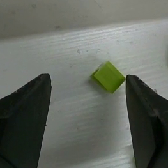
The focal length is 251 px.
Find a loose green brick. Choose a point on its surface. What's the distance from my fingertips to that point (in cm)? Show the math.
Where the fingertips would meet: pixel (91, 80), depth ≈ 14.9 cm
Loose green brick: pixel (108, 76), depth ≈ 14.9 cm
Ahead = object depth - fingertip depth = 14.9 - 14.9 = 0.0 cm
Right of the fingertips ≈ 1.0 cm
Down from the fingertips ≈ -0.2 cm
Straight-line distance = √(ahead² + right² + down²) = √(0.0² + 1.0² + (-0.2)²) = 1.0 cm
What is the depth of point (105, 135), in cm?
16.0
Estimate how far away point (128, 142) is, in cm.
16.2
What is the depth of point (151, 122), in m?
0.080
